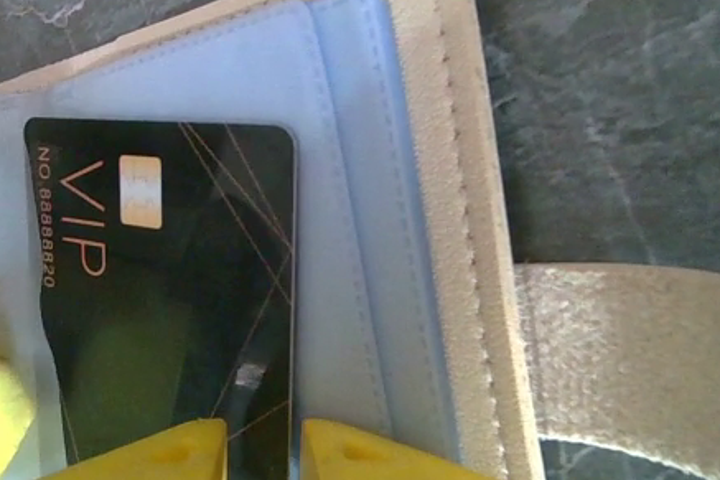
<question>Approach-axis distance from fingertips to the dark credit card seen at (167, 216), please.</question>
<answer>Approximately 0.7 in</answer>
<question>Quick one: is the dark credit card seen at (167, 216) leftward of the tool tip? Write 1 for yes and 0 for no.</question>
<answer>1</answer>
